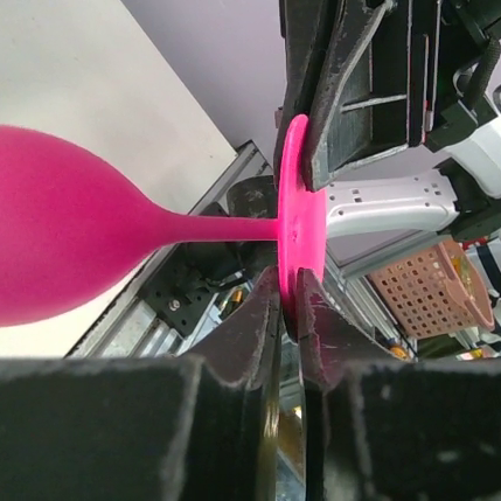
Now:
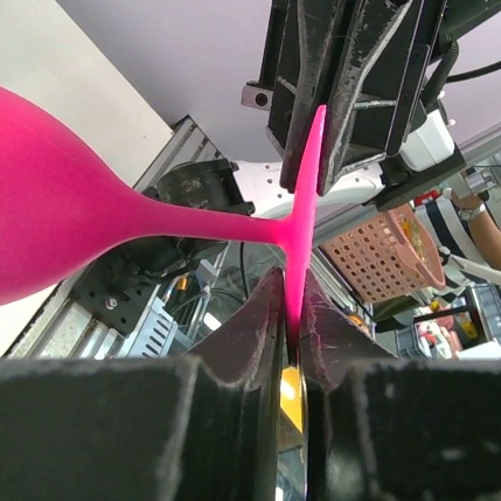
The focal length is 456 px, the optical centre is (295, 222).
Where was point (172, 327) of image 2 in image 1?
hidden
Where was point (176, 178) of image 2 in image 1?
[242, 189]
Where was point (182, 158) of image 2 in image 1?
[245, 176]
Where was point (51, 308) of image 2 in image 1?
[122, 303]
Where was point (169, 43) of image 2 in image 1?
[240, 73]
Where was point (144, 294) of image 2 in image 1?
[203, 300]
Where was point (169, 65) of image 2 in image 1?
[238, 93]
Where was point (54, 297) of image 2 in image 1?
[125, 292]
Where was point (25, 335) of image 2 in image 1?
[98, 324]
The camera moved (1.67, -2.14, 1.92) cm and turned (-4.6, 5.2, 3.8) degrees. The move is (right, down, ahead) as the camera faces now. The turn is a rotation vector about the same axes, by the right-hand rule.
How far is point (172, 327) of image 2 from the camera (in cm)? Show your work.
Same point in image 1: hidden, so can't triangulate
Estimated depth ~ 50.2 cm
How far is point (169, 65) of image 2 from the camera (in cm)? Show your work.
Same point in image 1: (238, 93)
Lens distortion: small
Corrected for the turn = (238, 93) rotated by (4.6, -5.2, -3.8) degrees = (183, 56)
Disparity in x = 183 - 169 = 14 px
Pixels from centre = 183 - 295 = -112 px
Depth = (focal length * move right - pixels from centre * move ahead) / disparity = (456 * 1.67 - (-112) * 1.92) / 14 = (761.52 - (-215.04)) / 14 = 976.56 / 14 = 69.8 cm
